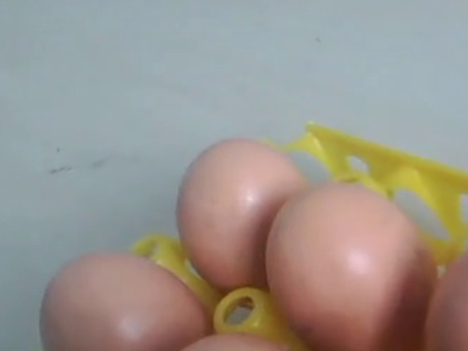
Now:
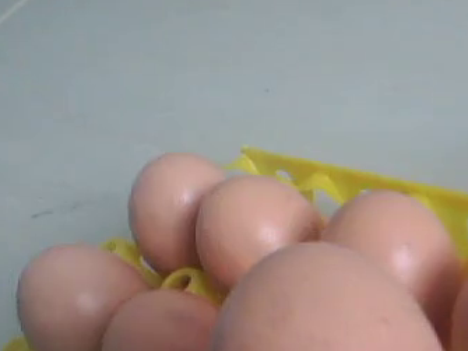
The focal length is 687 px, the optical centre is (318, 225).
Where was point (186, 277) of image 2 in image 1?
[247, 300]
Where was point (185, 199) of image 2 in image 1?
[248, 200]
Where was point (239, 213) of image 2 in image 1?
[325, 236]
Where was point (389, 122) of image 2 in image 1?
out of view
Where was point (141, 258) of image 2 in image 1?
[188, 262]
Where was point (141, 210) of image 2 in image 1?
[194, 210]
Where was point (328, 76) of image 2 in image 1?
[399, 34]
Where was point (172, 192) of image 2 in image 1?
[233, 191]
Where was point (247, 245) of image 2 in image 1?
[334, 276]
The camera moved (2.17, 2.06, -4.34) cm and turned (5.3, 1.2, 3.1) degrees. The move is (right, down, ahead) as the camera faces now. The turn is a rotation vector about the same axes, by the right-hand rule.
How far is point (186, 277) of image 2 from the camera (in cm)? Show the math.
Same point in image 1: (247, 300)
Lens distortion: small
Corrected for the turn = (247, 300) rotated by (-5.3, -1.2, -3.1) degrees = (237, 370)
Disparity in y = 370 − 277 = 93 px
Pixels from centre = 370 − 225 = 145 px
Depth = (focal length × move down − pixels from centre × move ahead) ÷ disparity = (687 × 2.06 − 145 × (-4.34)) ÷ 93 = (1415.22 − (-629.3)) ÷ 93 = 2044.52 ÷ 93 = 22.0 cm
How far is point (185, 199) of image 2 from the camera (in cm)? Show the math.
Same point in image 1: (248, 200)
Lens distortion: small
Corrected for the turn = (248, 200) rotated by (-5.3, -1.2, -3.1) degrees = (234, 268)
Disparity in y = 268 − 199 = 69 px
Pixels from centre = 268 − 225 = 43 px
Depth = (focal length × move down − pixels from centre × move ahead) ÷ disparity = (687 × 2.06 − 43 × (-4.34)) ÷ 69 = (1415.22 − (-186.62)) ÷ 69 = 1601.84 ÷ 69 = 23.2 cm
